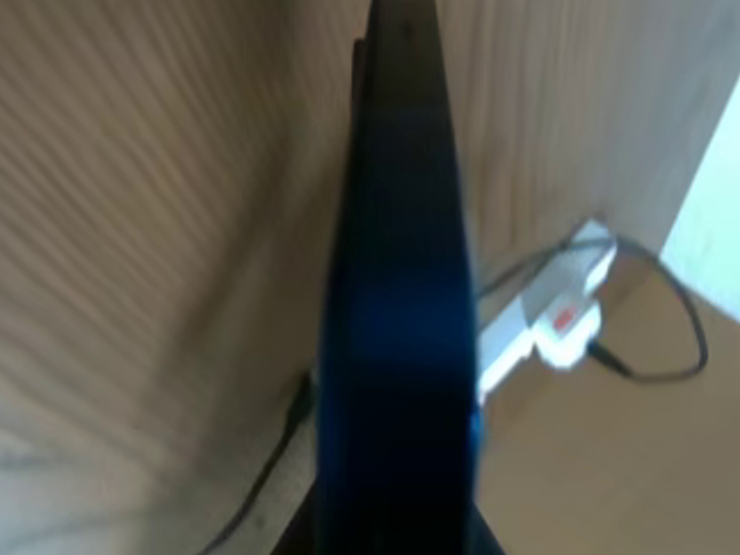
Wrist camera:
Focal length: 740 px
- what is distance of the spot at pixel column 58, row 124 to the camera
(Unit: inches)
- Roughly 6.4 inches.
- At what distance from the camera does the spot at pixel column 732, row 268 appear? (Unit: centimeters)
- About 86.8 centimeters from the camera.
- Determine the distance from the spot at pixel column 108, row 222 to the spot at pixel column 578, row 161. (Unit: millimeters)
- Approximately 331 millimeters.
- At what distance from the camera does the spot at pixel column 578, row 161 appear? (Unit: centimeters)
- It's roughly 45.5 centimeters from the lens.
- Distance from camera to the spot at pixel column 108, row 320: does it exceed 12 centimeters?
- Yes
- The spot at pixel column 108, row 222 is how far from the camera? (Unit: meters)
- 0.196 meters or so.
